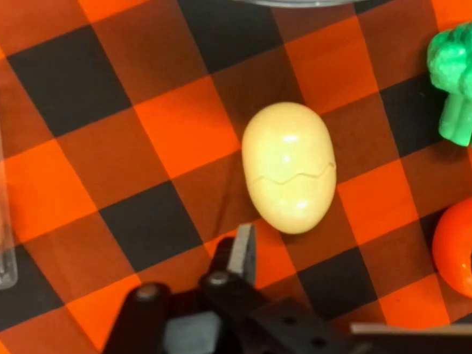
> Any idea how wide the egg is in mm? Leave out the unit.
42
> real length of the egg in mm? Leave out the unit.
61
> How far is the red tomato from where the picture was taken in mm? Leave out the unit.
212
